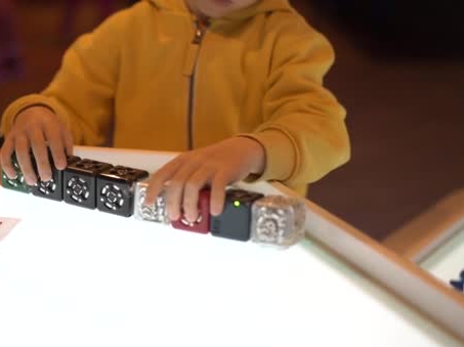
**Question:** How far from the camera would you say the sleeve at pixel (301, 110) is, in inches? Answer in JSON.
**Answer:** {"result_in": 47.7}

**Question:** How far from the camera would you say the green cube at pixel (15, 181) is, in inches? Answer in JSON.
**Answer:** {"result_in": 43.5}

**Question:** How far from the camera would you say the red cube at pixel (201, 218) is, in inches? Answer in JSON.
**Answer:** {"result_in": 39.0}

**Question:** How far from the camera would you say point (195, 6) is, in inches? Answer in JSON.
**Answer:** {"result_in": 52.5}

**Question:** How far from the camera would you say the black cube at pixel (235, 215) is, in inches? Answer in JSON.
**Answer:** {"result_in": 38.6}

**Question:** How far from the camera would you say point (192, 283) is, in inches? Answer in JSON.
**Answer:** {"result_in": 37.1}

